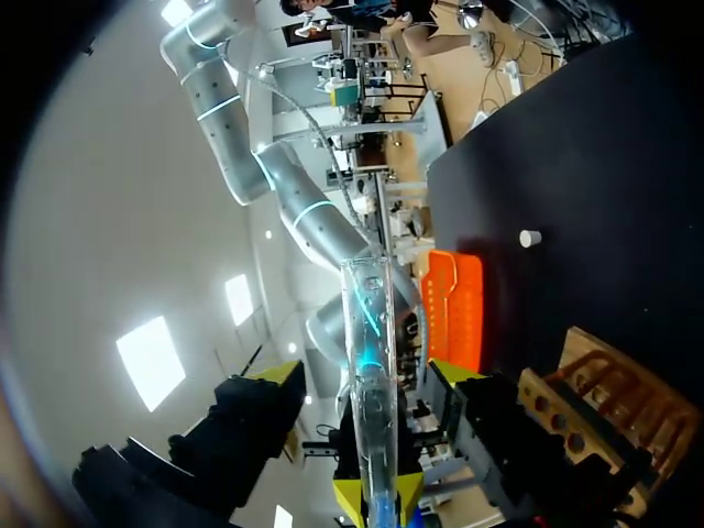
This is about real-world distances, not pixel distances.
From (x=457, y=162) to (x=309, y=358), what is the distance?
5.96m

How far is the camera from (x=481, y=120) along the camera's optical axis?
2.953ft

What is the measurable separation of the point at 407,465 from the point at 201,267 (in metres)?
2.69

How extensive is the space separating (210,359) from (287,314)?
282.8 centimetres

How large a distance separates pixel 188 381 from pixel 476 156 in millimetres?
2431

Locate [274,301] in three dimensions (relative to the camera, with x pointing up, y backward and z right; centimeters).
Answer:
(-50.0, -411.4, -165.6)

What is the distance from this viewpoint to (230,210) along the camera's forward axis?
2.88m

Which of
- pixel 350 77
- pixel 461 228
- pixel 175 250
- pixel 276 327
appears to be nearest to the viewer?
pixel 461 228

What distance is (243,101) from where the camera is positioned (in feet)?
9.70

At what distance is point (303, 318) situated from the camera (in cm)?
544.3

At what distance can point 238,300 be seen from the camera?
281.7cm

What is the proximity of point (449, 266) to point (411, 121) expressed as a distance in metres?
2.12

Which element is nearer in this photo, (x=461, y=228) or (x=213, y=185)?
(x=461, y=228)

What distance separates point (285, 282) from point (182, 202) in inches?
131.20

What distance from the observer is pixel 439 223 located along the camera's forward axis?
23.23 inches

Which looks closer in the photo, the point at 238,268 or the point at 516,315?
the point at 516,315

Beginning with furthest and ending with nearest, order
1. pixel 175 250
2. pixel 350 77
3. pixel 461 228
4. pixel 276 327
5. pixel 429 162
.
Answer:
pixel 276 327
pixel 350 77
pixel 429 162
pixel 175 250
pixel 461 228

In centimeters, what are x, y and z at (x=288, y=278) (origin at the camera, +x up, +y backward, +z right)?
(-8.8, -523.8, -173.4)

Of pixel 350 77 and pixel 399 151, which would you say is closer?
pixel 350 77

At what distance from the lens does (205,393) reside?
1.69 meters

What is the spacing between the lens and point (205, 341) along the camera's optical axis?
195.8 centimetres

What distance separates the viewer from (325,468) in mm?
3593

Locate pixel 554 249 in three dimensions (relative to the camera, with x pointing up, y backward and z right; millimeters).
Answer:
(32, -213, 233)
